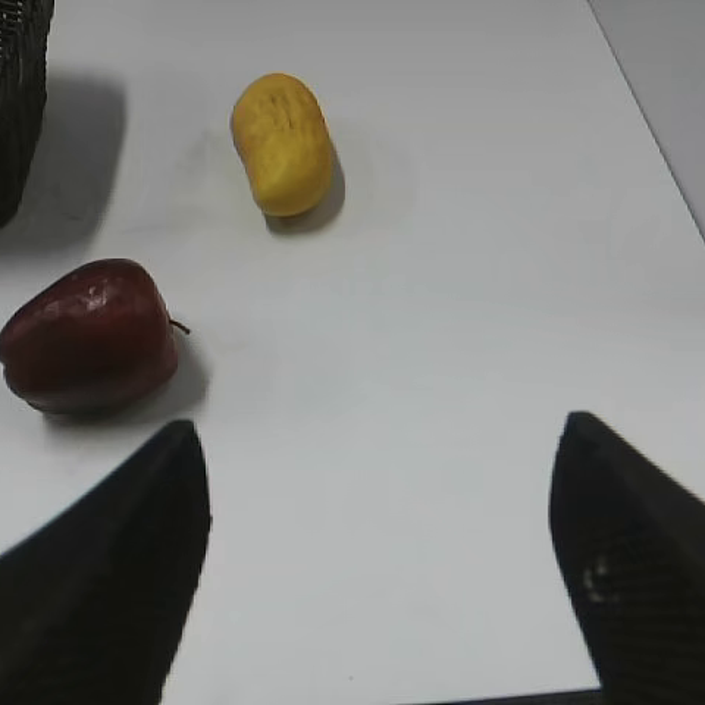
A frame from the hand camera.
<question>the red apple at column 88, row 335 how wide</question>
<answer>Roughly 8.3 centimetres.</answer>
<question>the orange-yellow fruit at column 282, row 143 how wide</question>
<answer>Roughly 5.9 centimetres.</answer>
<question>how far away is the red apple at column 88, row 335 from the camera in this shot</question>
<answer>Roughly 34.9 centimetres.</answer>
